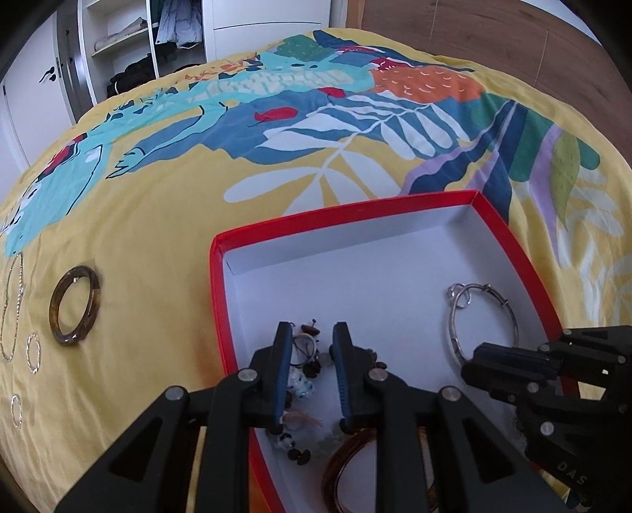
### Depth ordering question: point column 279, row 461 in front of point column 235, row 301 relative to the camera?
Yes

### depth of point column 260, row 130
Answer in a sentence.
Measured from the camera, point column 260, row 130 is 10.1 in away.

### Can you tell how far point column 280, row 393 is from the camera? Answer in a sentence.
Seen from the camera, point column 280, row 393 lies at a depth of 3.0 in.

